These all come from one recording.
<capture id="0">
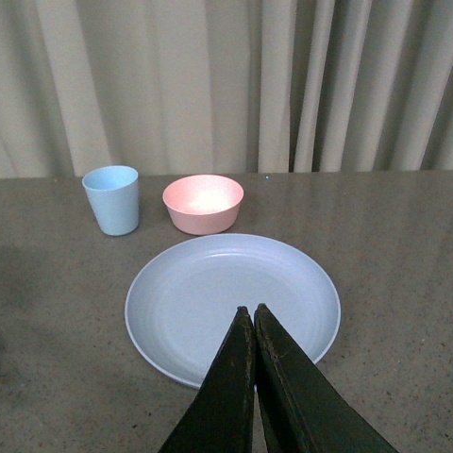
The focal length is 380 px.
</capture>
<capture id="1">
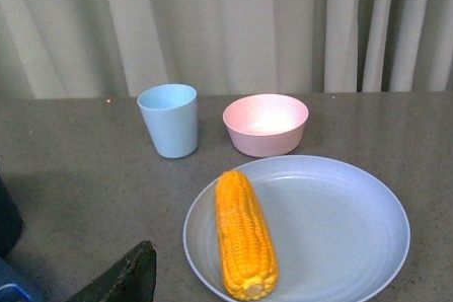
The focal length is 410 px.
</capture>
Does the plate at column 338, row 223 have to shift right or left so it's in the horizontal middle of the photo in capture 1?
Left.
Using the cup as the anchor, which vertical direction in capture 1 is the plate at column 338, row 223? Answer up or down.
Down.
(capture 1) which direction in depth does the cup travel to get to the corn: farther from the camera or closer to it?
Closer.
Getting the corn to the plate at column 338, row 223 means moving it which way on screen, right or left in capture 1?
Right.
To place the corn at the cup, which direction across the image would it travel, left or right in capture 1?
Left.
